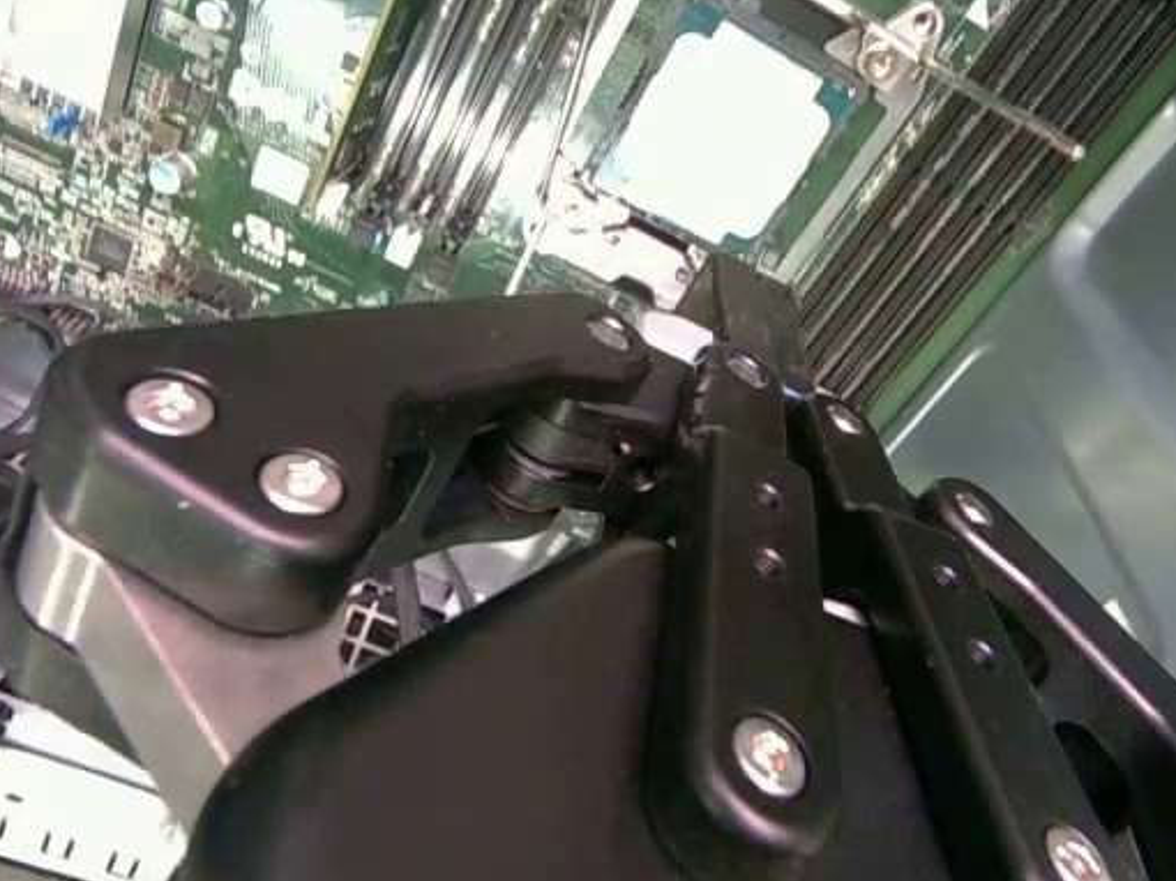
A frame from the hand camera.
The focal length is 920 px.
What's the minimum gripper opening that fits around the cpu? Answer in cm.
4.4 cm

